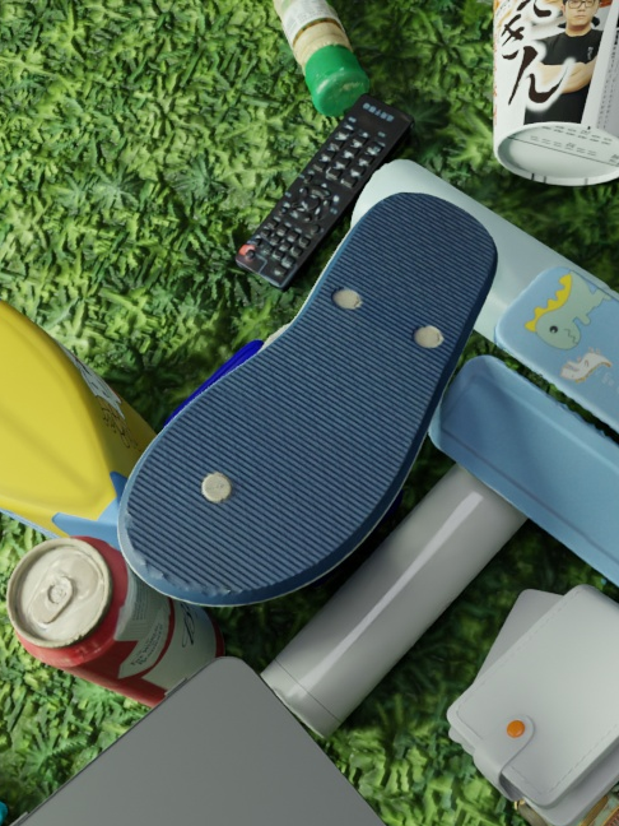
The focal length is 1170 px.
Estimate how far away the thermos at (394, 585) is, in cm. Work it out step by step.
Edges: (491, 490), (290, 710)
Physical span across the line of sight ≈ 17.1 cm
Apparent span = √((491 − 290)² + (710 − 490)²) = 298 px
Distance from the camera = focal length × physical span / apparent span = 1170 × 17.1 / 298 = 67.1 cm
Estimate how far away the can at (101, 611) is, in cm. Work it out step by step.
Edges: (19, 561), (188, 678)
Physical span across the line of sight ≈ 11.2 cm
Apparent span = √((188 − 19)² + (678 − 561)²) = 206 px
Distance from the camera = focal length × physical span / apparent span = 1170 × 11.2 / 206 = 63.6 cm
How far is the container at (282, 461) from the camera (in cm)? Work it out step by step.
Edges: (167, 595), (419, 345)
Physical span across the line of sight ≈ 21.1 cm
Apparent span = √((419 − 167)² + (595 − 345)²) = 355 px
Distance from the camera = focal length × physical span / apparent span = 1170 × 21.1 / 355 = 69.5 cm
